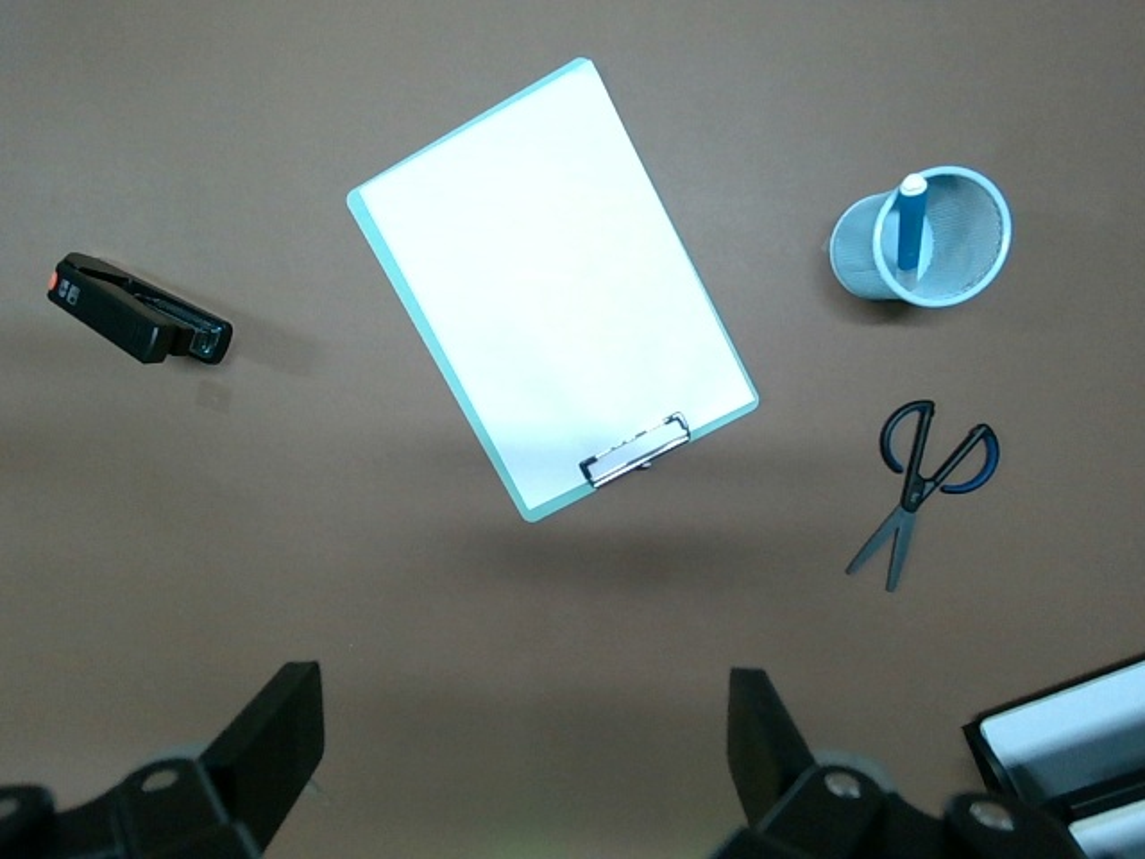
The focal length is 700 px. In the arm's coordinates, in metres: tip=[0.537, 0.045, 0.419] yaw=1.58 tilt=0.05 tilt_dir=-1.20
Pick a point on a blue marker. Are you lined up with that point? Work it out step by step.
Blue marker: pixel (913, 192)
Spot straight below the gripper: (582, 437)
Offset right in the picture ≈ 0.213 m
Offset up in the picture ≈ 0.170 m
Picture right, in the arm's axes = (cos(yaw), sin(yaw)) = (cos(1.58), sin(1.58)) = (-0.009, 1.000)
Picture up, in the arm's axes = (-sin(yaw), cos(yaw)) = (-1.000, -0.009)
Move = offset right · picture right + offset up · picture up = 0.213 · (-0.009, 1.000) + 0.170 · (-1.000, -0.009) = (-0.172, 0.211) m
New position = tip + move = (0.537, 0.045) + (-0.172, 0.211) = (0.365, 0.256) m
Distance to move = √((-0.172)² + 0.211²) = 0.272 m
Lined up (within 0.02 m)? 0.272 ≥ 0.02, so no
